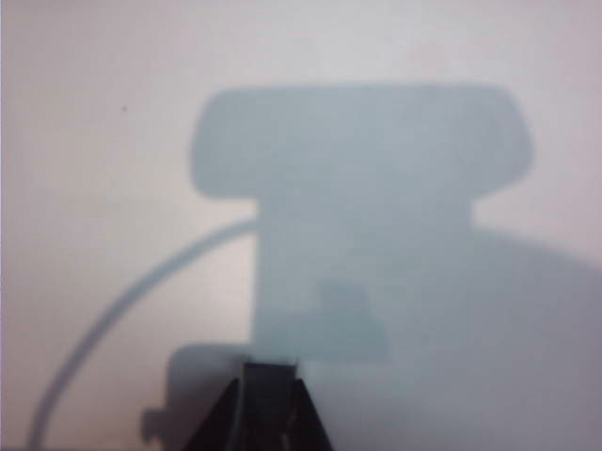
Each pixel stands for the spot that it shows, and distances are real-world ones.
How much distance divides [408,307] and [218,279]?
0.160 ft

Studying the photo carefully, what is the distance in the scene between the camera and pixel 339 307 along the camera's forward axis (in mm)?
109

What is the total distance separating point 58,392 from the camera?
11.3 centimetres

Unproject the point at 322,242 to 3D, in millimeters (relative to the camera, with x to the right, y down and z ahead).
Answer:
(4, 5, 108)

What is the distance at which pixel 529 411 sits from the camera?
0.352ft

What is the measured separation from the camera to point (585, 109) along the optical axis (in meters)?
0.104

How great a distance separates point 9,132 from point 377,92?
9.5cm

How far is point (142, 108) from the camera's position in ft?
0.358

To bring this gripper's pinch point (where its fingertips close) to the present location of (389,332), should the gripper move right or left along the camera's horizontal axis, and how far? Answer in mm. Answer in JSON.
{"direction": "right", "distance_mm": 30}

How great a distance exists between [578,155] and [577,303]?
36 millimetres

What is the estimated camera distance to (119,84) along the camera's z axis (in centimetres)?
10.9

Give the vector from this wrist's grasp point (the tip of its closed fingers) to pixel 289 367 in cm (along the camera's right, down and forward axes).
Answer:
(0.5, -0.3, 0.7)

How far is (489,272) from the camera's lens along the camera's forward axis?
0.349ft

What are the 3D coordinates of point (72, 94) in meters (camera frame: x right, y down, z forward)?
(-0.060, -0.033, 0.110)

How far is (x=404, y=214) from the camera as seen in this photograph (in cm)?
10.7

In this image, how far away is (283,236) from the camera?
10.9 cm

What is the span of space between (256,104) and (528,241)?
0.075m

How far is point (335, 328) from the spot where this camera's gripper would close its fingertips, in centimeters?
2.3

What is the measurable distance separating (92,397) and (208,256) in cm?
4.9

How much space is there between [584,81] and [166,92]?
0.338ft

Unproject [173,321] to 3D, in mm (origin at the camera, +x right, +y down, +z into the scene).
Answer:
(-34, 25, 111)
